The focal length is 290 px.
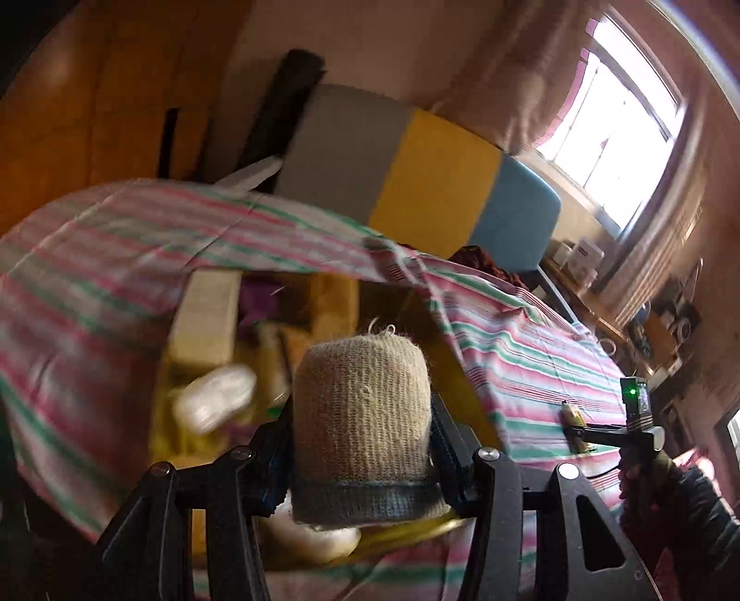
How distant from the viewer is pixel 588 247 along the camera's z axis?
1.048m

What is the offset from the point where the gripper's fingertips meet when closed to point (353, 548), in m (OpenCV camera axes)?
(-0.007, 0.113, 0.014)

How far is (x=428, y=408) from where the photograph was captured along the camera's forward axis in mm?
97

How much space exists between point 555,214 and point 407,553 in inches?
50.78

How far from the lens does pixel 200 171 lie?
104.2 centimetres

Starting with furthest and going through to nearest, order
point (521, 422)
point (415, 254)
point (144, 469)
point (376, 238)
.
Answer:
point (415, 254)
point (376, 238)
point (521, 422)
point (144, 469)

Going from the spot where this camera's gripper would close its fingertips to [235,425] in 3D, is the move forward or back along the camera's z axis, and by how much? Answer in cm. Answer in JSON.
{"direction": "forward", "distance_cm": 5.9}

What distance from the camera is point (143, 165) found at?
64.6 cm

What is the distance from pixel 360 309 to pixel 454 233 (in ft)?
2.581

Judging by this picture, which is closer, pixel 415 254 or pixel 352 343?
pixel 352 343

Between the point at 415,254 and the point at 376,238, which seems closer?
the point at 376,238

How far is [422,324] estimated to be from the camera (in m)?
0.340

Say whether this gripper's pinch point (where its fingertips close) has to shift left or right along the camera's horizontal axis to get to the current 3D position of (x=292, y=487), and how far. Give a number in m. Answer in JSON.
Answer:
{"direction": "left", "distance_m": 0.023}

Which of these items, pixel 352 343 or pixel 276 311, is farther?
pixel 276 311

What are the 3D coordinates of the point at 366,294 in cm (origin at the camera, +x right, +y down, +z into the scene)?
(0.4, -3.5, 34.9)

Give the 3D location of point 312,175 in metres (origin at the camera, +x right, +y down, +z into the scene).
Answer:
(-0.179, -0.521, 0.897)

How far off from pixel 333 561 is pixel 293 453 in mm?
118

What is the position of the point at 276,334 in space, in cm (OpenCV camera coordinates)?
(-8.3, 1.1, 26.3)

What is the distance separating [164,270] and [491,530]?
15.73 inches

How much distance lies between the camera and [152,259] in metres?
0.303

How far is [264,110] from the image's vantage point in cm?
80.7

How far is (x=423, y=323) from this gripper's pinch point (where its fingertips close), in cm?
22.4

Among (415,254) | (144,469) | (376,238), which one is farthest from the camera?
(415,254)

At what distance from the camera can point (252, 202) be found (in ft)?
1.539

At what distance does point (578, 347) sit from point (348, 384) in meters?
0.802

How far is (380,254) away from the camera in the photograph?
497 millimetres

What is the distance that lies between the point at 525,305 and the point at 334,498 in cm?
60.0
